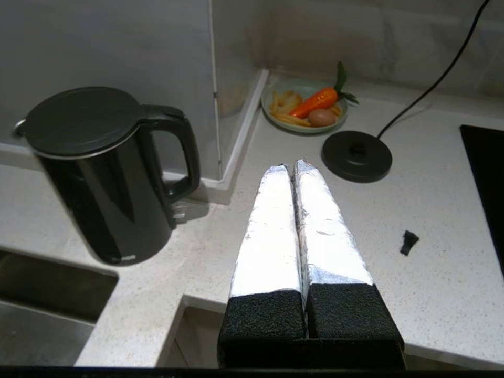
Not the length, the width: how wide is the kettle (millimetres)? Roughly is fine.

177 millimetres.

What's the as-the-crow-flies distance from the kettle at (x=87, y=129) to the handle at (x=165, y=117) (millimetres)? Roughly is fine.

85 millimetres.

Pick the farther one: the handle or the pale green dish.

The pale green dish.

